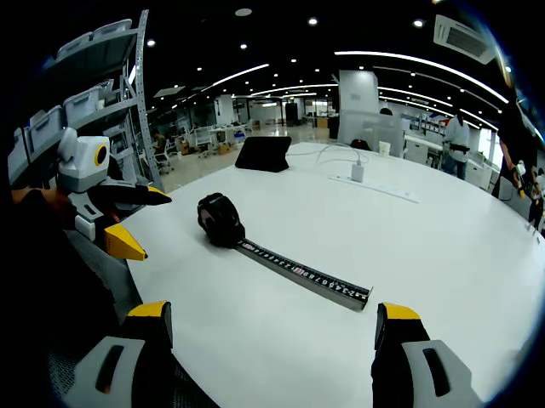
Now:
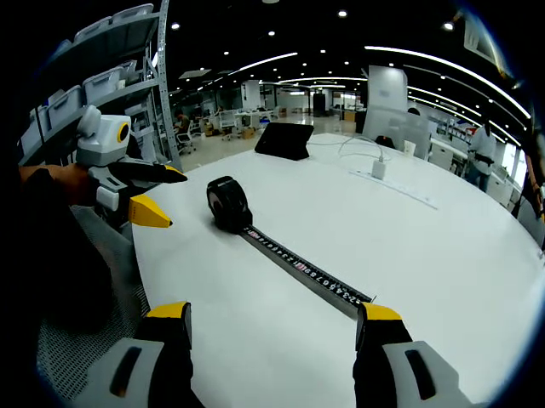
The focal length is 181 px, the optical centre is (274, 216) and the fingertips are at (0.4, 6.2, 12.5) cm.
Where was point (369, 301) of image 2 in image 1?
[367, 294]
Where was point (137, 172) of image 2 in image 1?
[120, 194]
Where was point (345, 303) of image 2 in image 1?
[346, 297]
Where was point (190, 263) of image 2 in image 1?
[188, 280]
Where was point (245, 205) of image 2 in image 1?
[237, 219]
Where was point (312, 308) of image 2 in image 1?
[313, 309]
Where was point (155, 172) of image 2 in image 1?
[138, 194]
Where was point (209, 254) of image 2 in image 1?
[204, 269]
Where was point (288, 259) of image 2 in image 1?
[285, 266]
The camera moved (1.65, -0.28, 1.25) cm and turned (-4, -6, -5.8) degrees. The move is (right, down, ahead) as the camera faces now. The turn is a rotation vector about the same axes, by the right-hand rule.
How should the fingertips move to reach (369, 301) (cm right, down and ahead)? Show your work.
Same point in image 1: (367, 294)
Lens distortion: too large to triangulate
Estimated depth ~ 17.1 cm
Right of the camera ~ 11.1 cm
Down from the camera ~ 10.0 cm
Offset = (right, down, depth) - fingertips = (11.1, 10.0, 17.1) - (0.4, 6.2, 12.5) = (10.7, 3.8, 4.6) cm
Is that point where the fingertips would close? no
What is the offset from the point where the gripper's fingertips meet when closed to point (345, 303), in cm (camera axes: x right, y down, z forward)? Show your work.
Same point in image 1: (346, 297)
Lens distortion: too large to triangulate
Estimated depth ~ 17.9 cm
Right of the camera ~ 8.2 cm
Down from the camera ~ 10.0 cm
Offset = (right, down, depth) - fingertips = (8.2, 10.0, 17.9) - (0.4, 6.2, 12.5) = (7.8, 3.8, 5.4) cm
Is that point where the fingertips would close? no
